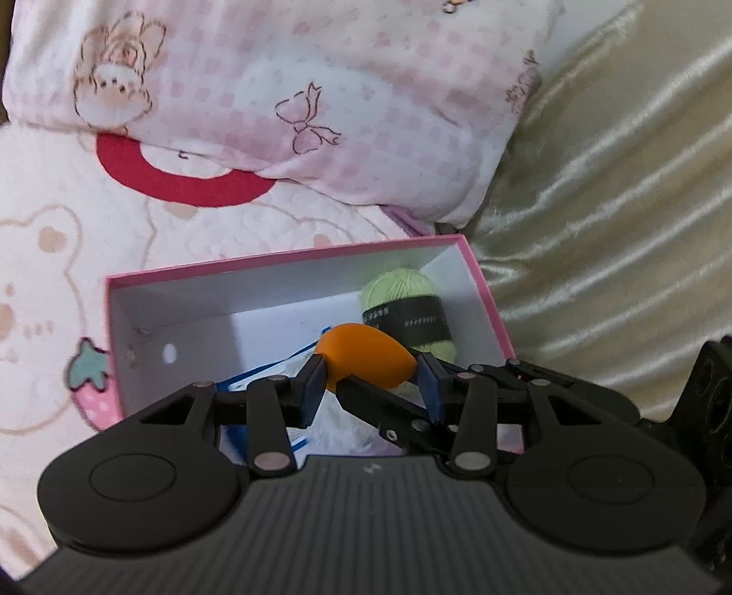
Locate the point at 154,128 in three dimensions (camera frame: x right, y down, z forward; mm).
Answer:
(-220, -157, 272)

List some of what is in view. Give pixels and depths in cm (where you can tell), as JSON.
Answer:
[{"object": "orange egg-shaped sponge", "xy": [366, 353], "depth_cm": 15.3}, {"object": "pink blanket", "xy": [55, 256]}, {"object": "open pink box", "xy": [284, 266], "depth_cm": 22.5}]

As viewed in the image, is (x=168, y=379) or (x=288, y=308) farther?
(x=288, y=308)

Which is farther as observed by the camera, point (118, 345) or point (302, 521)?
point (118, 345)

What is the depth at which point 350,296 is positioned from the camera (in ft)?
1.109

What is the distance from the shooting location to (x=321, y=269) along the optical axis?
25.6cm

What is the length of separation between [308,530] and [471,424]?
0.045m

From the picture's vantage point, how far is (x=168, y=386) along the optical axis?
0.759ft

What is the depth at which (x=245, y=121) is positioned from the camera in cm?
28.6

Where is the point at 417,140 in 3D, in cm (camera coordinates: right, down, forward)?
(4.9, -14.7, 33.1)

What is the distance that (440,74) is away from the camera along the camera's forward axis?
288 mm

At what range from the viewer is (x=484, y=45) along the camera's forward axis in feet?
0.886

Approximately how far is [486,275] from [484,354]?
438 millimetres

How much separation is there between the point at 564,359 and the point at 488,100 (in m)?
0.448

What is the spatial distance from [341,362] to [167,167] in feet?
0.939

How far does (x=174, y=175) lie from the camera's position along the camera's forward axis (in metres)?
0.294

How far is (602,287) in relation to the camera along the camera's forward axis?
46.8cm

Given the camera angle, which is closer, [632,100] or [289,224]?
[289,224]
